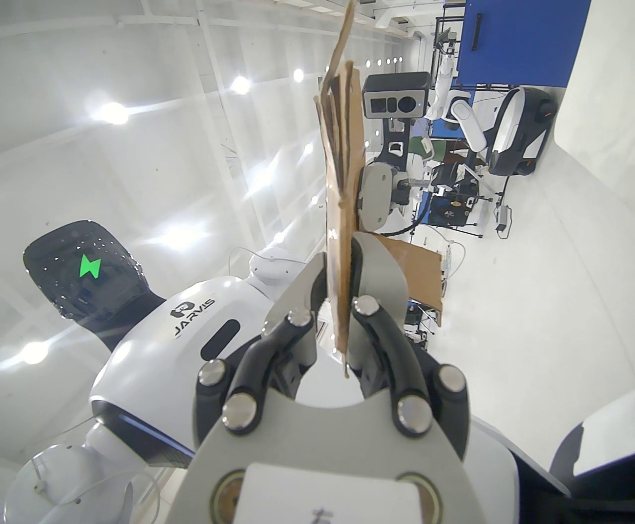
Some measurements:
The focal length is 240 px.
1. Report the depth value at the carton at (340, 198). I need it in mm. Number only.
112
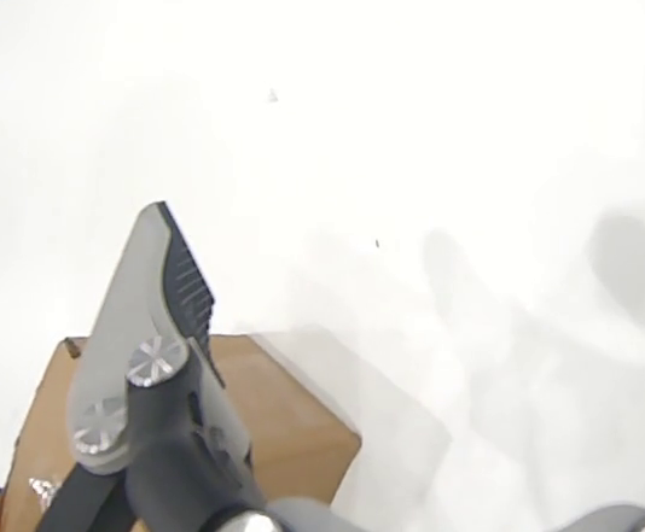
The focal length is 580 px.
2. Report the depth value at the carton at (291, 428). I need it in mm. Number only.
224
